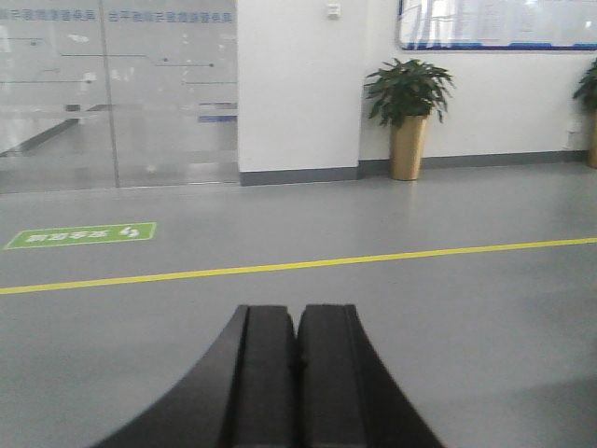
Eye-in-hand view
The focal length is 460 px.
**Question:** How far are pixel (122, 418) and pixel (379, 32) from each other?
A. 148 centimeters B. 316 centimeters C. 70 centimeters D. 673 centimeters
**Answer:** B

**Question:** Of the two, pixel (122, 418) and pixel (145, 353), which one is farther back?
A. pixel (122, 418) B. pixel (145, 353)
**Answer:** B

**Question:** Relative to the camera, is pixel (337, 204) farther off than pixel (492, 404)?
A. No B. Yes
**Answer:** B

